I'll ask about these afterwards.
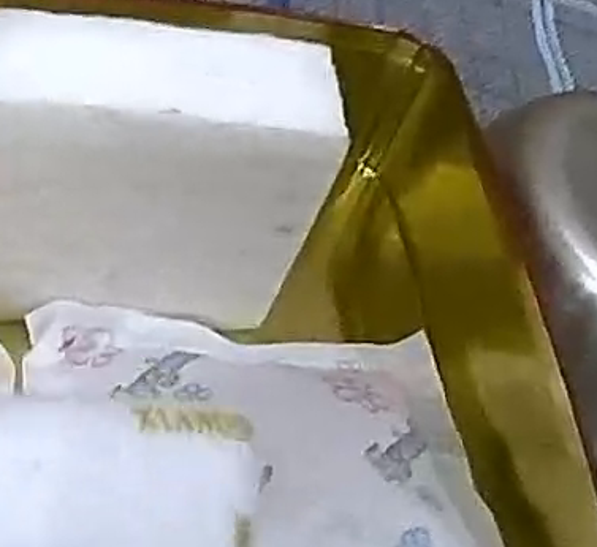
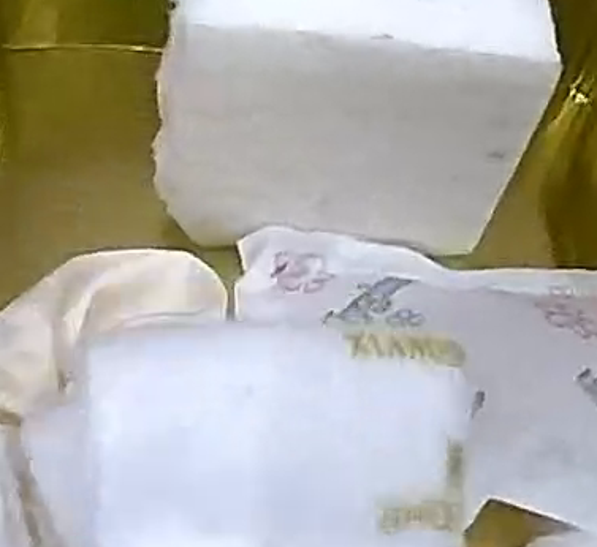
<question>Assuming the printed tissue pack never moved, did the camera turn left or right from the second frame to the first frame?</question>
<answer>right</answer>
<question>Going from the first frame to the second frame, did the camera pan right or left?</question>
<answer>left</answer>
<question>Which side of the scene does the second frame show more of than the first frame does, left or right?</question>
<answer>left</answer>
